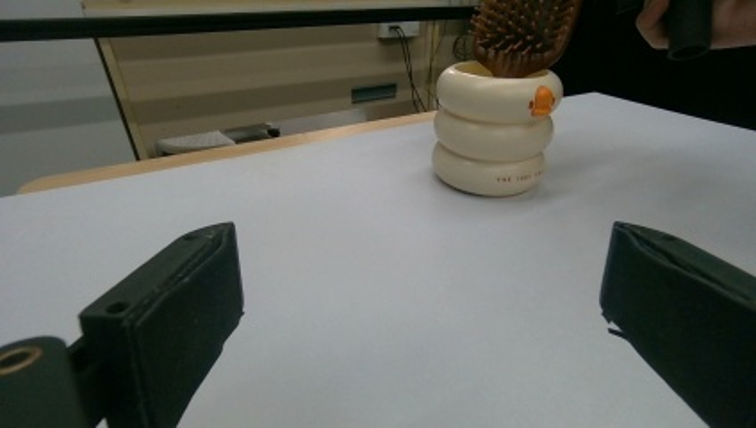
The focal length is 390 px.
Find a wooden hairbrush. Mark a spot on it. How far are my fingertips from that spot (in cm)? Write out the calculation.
Where the fingertips would meet: pixel (413, 236), depth ≈ 11.2 cm
Wooden hairbrush: pixel (523, 29), depth ≈ 31.4 cm
Ahead = object depth − fingertip depth = 31.4 − 11.2 = 20.2 cm
Right of the fingertips ≈ 10.9 cm
Down from the fingertips ≈ -15.7 cm
Straight-line distance = √(ahead² + right² + down²) = √(20.2² + 10.9² + (-15.7)²) = 27.8 cm
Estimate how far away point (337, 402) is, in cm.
17.2
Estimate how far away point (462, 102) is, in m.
0.305
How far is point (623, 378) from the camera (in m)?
0.183
